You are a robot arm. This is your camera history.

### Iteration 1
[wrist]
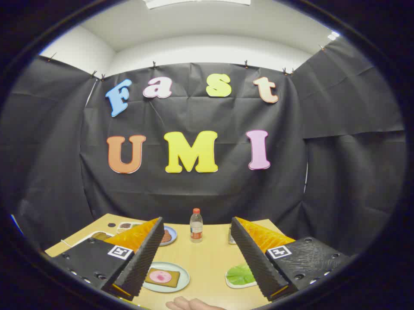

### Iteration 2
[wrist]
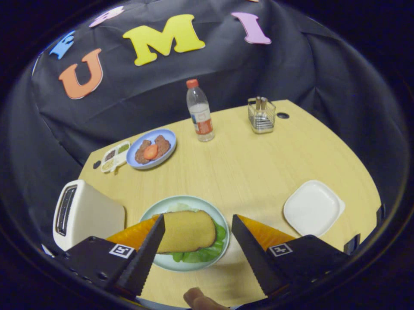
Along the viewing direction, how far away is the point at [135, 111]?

Roughly 64.2 centimetres.

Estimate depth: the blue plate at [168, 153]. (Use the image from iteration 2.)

Roughly 42.6 centimetres.

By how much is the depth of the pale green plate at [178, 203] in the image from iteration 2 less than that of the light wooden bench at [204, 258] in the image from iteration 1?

14.2 centimetres.

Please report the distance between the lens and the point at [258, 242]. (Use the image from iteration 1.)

Roughly 8.5 centimetres.

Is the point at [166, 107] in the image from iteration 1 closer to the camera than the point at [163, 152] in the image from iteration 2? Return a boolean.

False

